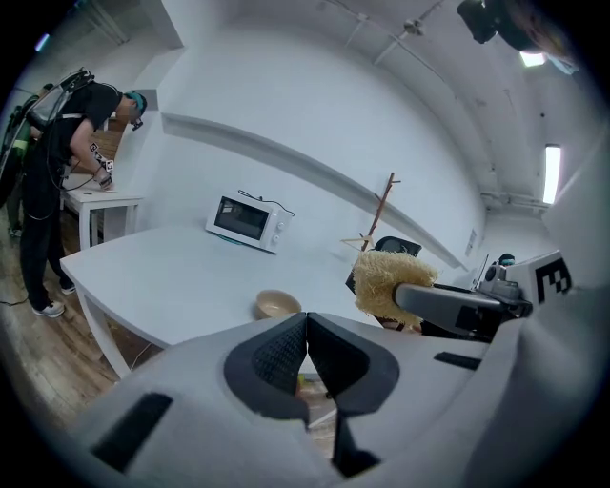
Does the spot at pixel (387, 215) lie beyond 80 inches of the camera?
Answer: No
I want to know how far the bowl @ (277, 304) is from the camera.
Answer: Approximately 14.2 inches
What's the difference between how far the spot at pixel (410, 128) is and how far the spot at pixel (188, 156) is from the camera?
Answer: Approximately 7.3 inches
